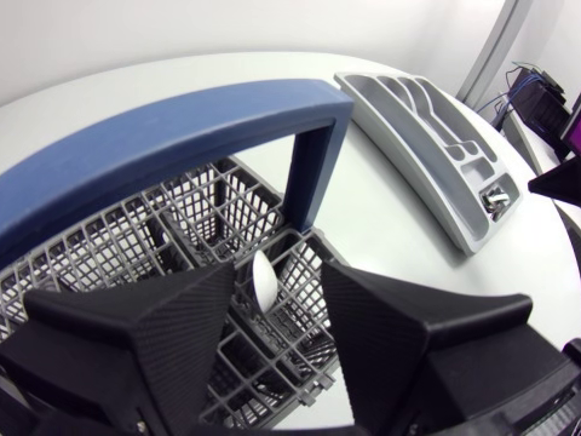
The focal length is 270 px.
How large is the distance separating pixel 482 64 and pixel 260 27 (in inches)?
25.15

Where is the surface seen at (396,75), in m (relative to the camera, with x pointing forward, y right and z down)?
(0.485, 0.224, -0.290)

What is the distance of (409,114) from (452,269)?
0.257 meters

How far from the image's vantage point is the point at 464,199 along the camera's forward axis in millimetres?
362

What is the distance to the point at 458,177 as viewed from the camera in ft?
1.188

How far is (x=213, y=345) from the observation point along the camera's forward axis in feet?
0.274

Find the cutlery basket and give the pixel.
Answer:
(120, 260)

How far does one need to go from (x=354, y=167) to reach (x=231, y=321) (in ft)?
0.997

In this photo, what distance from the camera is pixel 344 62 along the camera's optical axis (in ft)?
1.958

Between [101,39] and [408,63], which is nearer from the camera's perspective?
[101,39]

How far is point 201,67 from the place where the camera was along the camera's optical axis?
1.491ft

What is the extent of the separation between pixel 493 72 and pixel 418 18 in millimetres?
282

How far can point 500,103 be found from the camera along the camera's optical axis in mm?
1019

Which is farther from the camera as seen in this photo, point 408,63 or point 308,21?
point 408,63

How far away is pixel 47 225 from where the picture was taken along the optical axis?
0.034m

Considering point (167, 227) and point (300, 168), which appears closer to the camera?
point (300, 168)

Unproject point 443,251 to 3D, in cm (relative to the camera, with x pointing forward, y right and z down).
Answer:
(32.6, 20.5, 4.7)

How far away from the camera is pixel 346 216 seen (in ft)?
1.063
